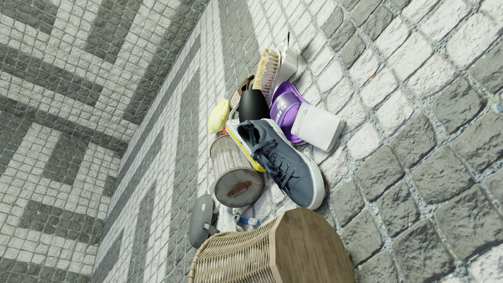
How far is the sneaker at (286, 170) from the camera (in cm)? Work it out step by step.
Edges: (239, 122), (320, 204)
True size parallel to the image plane ≈ 25.9 cm
Size in the image = √((320 - 239)² + (204 - 122)²) = 115 px
Focal length ≈ 360 px
Depth = focal length · true size / size in the image = 360 · 25.9 / 115 = 81.1 cm
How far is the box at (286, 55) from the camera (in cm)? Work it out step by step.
Edges: (288, 30), (288, 79)
True size parallel to the image plane ≈ 14.4 cm
Size in the image = 79 - 30 = 49 px
Depth = focal length · true size / size in the image = 360 · 14.4 / 49 = 105.8 cm
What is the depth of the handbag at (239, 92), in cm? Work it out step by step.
Edges: (254, 75), (229, 105)
True size parallel to the image plane ≈ 13.6 cm
Size in the image = √((254 - 229)² + (105 - 75)²) = 39 px
Depth = focal length · true size / size in the image = 360 · 13.6 / 39 = 125.5 cm
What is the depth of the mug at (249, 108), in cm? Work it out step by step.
Edges: (233, 110), (267, 105)
True size parallel to the image plane ≈ 9.6 cm
Size in the image = √((267 - 233)² + (110 - 105)²) = 34 px
Depth = focal length · true size / size in the image = 360 · 9.6 / 34 = 101.6 cm
